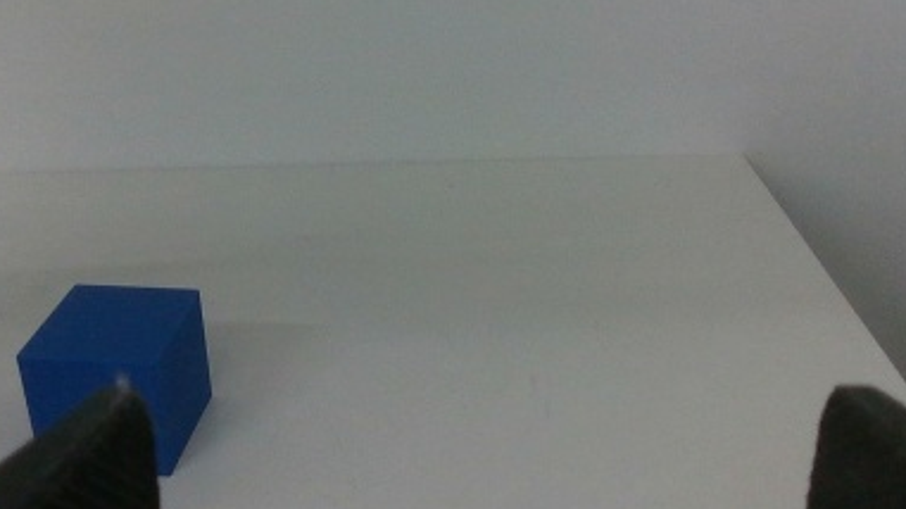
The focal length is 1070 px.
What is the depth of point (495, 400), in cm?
44.1
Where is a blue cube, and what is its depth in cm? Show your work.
Pixel: (122, 334)
Edges: (21, 375), (209, 383)
Apparent span = √((209 − 21)² + (383 − 375)²) = 188 px
True span ≈ 7.1 cm
Distance = focal length × true span ÷ apparent span = 1070 × 7.1 ÷ 188 = 40.4 cm
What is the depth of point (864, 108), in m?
0.662
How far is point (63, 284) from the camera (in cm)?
53.0
